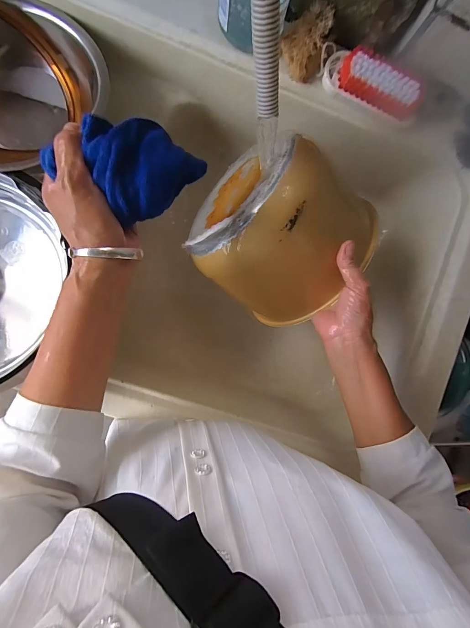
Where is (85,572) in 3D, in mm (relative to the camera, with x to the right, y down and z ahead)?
(-80, 137, 161)

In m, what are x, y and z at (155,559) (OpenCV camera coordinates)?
(-0.044, 0.135, 0.167)

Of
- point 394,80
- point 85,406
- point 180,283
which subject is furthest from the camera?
point 180,283

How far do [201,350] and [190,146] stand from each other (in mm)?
383

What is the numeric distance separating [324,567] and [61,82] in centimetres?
63.0

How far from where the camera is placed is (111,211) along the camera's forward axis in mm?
233

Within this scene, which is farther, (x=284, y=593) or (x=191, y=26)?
(x=191, y=26)

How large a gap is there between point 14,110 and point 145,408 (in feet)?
1.523

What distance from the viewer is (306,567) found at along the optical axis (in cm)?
17.5

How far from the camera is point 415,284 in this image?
1.600 feet

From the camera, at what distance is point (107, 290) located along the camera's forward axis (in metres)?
0.246

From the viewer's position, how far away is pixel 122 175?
0.725 feet

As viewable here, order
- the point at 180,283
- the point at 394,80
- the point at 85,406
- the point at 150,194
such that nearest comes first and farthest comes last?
the point at 150,194
the point at 85,406
the point at 394,80
the point at 180,283

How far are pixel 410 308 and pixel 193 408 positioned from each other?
36.8 cm

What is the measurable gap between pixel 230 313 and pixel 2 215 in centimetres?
39.8

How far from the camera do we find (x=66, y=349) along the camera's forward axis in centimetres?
24.1

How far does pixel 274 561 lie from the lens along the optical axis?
0.585 feet

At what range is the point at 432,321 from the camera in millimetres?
447

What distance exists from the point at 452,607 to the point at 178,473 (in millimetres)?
179

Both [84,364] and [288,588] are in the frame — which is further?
[84,364]

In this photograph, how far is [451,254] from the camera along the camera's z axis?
450mm

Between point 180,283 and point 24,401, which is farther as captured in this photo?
point 180,283

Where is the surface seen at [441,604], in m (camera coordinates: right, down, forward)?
(0.110, 0.155, 0.163)
